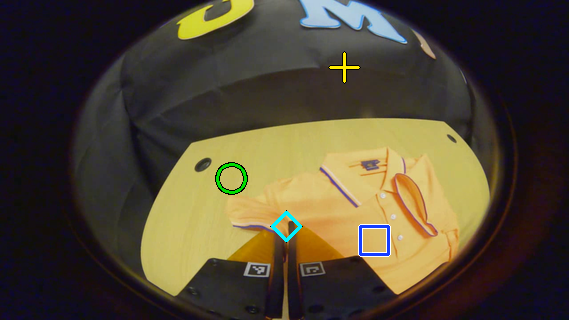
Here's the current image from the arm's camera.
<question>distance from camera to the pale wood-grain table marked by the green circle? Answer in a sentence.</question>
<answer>The depth is 292 millimetres.</answer>
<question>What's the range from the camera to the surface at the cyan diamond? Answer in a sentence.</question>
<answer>It's roughly 135 millimetres from the lens.</answer>
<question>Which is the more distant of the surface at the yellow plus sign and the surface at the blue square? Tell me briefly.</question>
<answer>The surface at the yellow plus sign.</answer>
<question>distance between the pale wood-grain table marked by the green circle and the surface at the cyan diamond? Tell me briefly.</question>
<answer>Around 200 millimetres, point to point.</answer>
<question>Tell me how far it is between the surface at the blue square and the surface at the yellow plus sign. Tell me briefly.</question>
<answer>About 470 millimetres.</answer>
